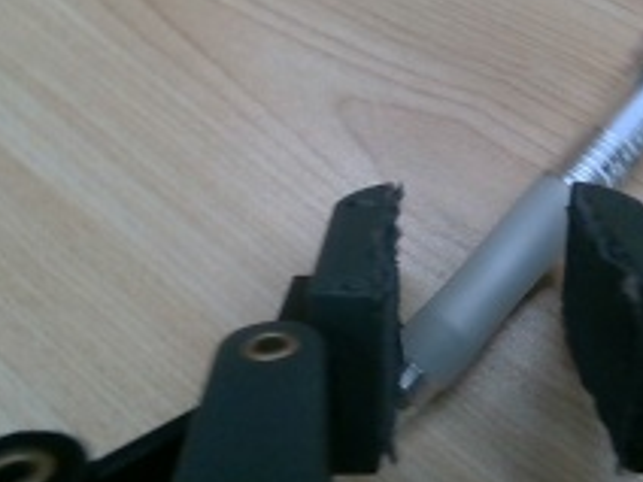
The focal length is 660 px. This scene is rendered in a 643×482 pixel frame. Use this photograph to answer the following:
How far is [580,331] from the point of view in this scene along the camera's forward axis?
82 millimetres

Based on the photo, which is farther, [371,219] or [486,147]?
[486,147]

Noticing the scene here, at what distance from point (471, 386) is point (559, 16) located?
0.080 metres

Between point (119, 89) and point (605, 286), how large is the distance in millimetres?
107

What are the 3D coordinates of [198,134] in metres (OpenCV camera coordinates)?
(-0.023, -0.021, 0.134)

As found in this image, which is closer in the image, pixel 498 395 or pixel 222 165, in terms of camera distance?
pixel 498 395

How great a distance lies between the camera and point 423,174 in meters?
0.122

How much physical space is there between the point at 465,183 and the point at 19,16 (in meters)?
0.106

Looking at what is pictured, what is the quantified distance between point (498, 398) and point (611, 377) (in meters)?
0.032

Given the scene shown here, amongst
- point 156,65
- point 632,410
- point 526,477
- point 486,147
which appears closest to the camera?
point 632,410

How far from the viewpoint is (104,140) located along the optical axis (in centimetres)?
13.7

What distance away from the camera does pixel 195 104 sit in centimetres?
13.7

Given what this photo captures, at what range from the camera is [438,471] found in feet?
0.332

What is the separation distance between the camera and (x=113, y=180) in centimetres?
13.3

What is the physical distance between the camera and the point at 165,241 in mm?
125

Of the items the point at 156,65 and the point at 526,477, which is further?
the point at 156,65

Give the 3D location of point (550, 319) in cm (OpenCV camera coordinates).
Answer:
(3.8, 1.3, 10.7)

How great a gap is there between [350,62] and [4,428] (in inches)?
3.51

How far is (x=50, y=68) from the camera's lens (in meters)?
0.147

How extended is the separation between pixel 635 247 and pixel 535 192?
41 millimetres

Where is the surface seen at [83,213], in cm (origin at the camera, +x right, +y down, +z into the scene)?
(-4.3, -0.5, 13.1)

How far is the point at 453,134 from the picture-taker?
4.89 inches

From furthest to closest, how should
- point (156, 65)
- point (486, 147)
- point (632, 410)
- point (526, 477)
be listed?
1. point (156, 65)
2. point (486, 147)
3. point (526, 477)
4. point (632, 410)
